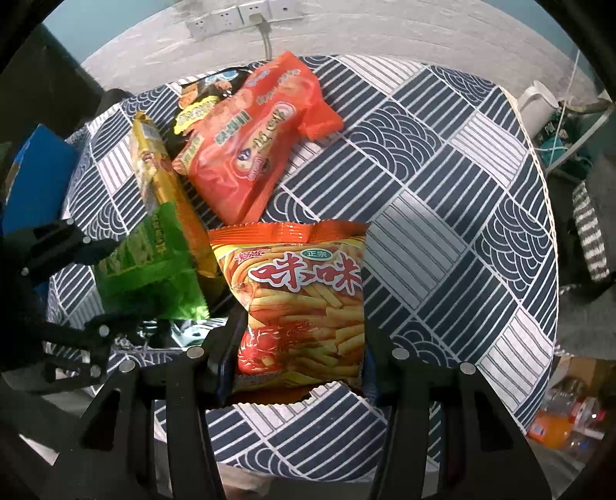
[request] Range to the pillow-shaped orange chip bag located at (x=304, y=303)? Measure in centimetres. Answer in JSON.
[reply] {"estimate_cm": 8.5}
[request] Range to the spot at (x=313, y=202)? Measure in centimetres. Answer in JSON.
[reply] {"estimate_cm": 19.4}
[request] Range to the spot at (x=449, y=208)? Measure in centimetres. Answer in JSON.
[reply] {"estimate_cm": 17.0}
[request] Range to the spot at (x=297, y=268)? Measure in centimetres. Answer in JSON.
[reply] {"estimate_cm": 9.3}
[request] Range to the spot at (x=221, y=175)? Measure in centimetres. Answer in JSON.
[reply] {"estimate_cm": 17.8}
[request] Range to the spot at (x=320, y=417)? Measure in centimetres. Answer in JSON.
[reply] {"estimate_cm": 14.0}
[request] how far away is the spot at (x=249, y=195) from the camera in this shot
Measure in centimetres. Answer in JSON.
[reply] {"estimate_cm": 18.2}
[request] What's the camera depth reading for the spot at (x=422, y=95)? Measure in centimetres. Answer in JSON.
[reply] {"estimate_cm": 18.6}
